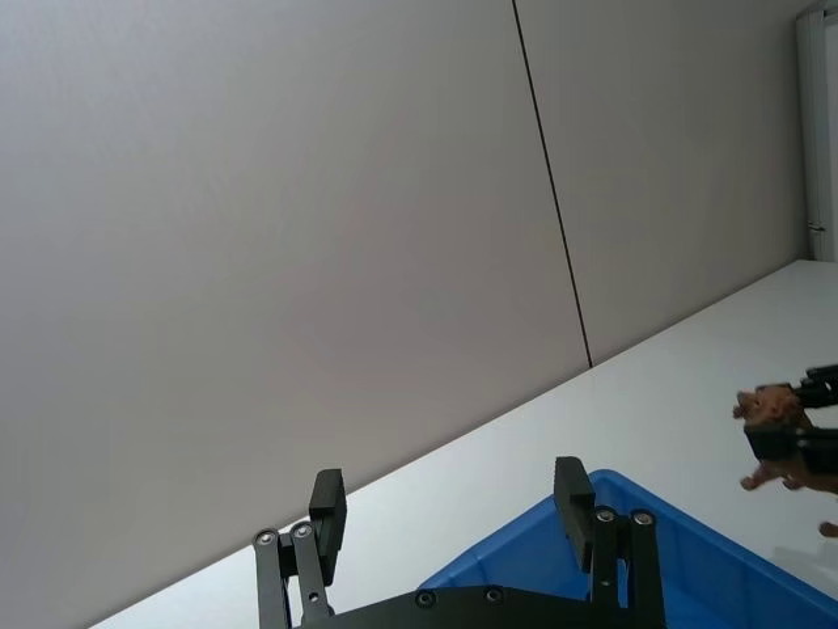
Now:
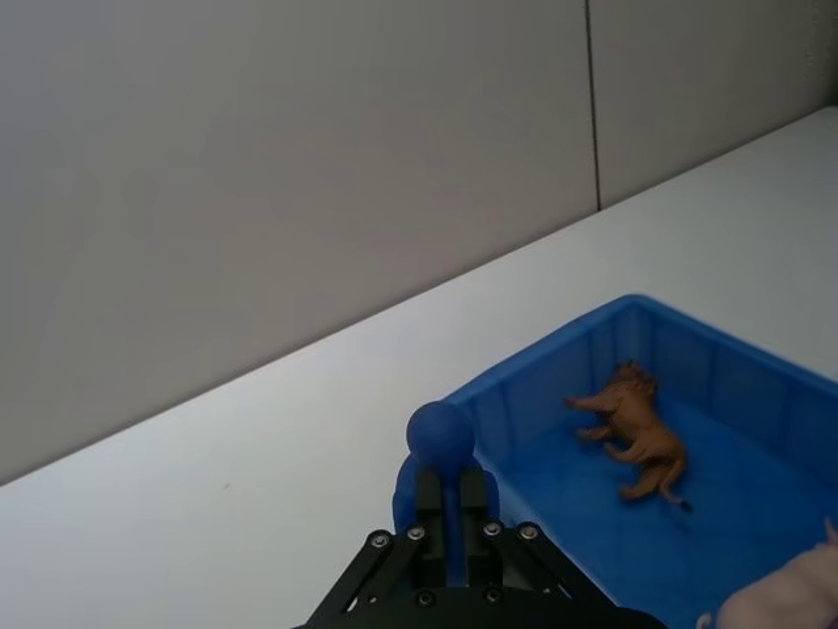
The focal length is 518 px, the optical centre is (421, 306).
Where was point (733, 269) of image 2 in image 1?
[713, 429]
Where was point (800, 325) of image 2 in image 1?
[776, 491]
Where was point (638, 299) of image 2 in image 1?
[608, 475]
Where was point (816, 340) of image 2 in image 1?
[791, 507]
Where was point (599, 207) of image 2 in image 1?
[590, 364]
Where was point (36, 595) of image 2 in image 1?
out of view
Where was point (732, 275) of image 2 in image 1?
[712, 436]
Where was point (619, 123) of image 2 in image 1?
[600, 290]
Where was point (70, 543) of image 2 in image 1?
out of view
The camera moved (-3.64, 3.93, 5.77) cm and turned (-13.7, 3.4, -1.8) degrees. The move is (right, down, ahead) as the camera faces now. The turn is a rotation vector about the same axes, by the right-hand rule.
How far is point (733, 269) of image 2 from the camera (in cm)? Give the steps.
In image 1: (713, 429)
Lens distortion: small
Corrected for the turn = (713, 429) rotated by (13.7, -3.4, 1.8) degrees = (664, 309)
Parallax in x = 664 - 733 = -69 px
Pixels from centre = 664 - 421 = 243 px
Depth = (focal length · move right - pixels from centre · move ahead) / parallax = (518 · (-3.64) - 243 · 5.77) / (-69) = (-1885.52 - 1402.11) / (-69) = -3287.63 / (-69) = 47.6 cm
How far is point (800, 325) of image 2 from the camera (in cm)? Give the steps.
In image 1: (776, 491)
Lens distortion: small
Corrected for the turn = (776, 491) rotated by (13.7, -3.4, 1.8) degrees = (712, 365)
Parallax in x = 712 - 800 = -88 px
Pixels from centre = 712 - 421 = 291 px
Depth = (focal length · move right - pixels from centre · move ahead) / parallax = (518 · (-3.64) - 291 · 5.77) / (-88) = (-1885.52 - 1679.07) / (-88) = -3564.59 / (-88) = 40.5 cm
